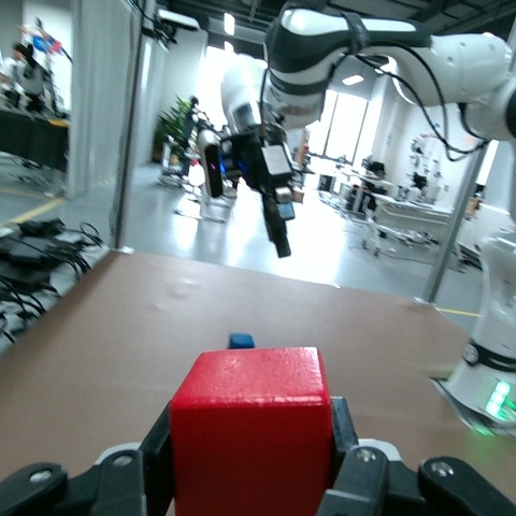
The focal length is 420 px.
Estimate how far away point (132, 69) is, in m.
1.27
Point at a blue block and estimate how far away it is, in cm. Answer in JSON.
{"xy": [241, 341], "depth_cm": 89.7}
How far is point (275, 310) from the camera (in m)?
1.26
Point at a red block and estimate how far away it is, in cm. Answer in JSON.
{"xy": [251, 409], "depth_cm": 12.5}
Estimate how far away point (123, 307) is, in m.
1.05
